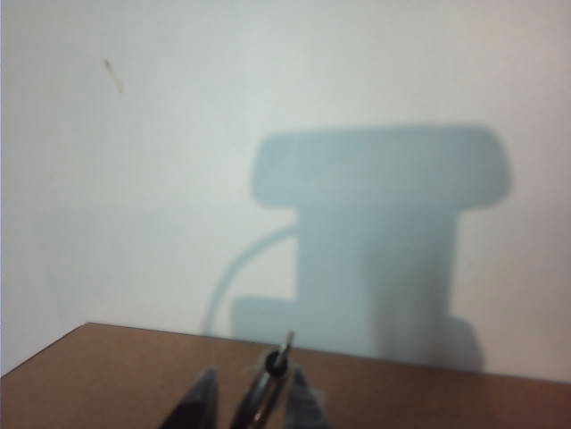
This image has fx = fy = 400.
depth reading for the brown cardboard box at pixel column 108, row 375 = 0.16 metres
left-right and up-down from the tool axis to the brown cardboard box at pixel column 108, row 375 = left 0.06 metres, down 0.05 metres
